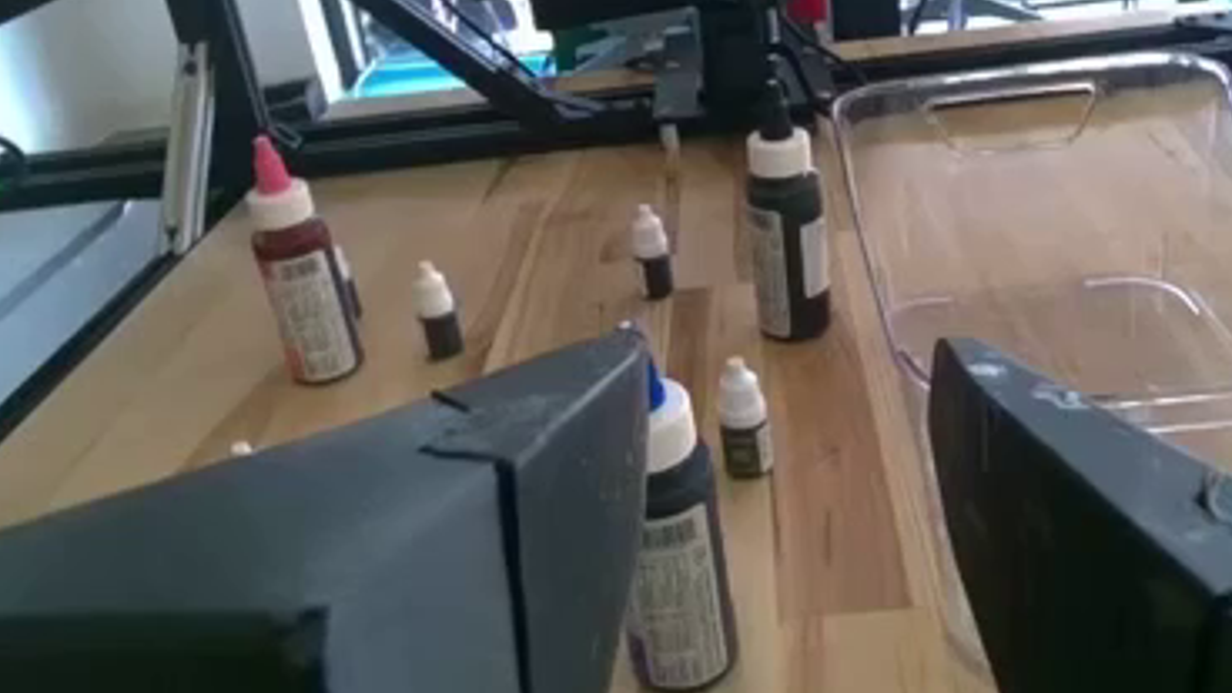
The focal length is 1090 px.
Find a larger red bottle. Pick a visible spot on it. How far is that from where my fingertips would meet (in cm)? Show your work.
Where the fingertips would meet: pixel (804, 380), depth ≈ 10.9 cm
Larger red bottle: pixel (296, 252), depth ≈ 49.2 cm
Forward = object depth − fingertip depth = 49.2 − 10.9 = 38.3 cm
Right of the fingertips ≈ -19.3 cm
Down from the fingertips ≈ 0.8 cm
Distance = √(forward² + right² + down²) = √(38.3² + (-19.3)² + 0.8²) = 42.9 cm
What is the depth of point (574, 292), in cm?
57.5
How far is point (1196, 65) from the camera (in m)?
0.74
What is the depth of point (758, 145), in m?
0.48
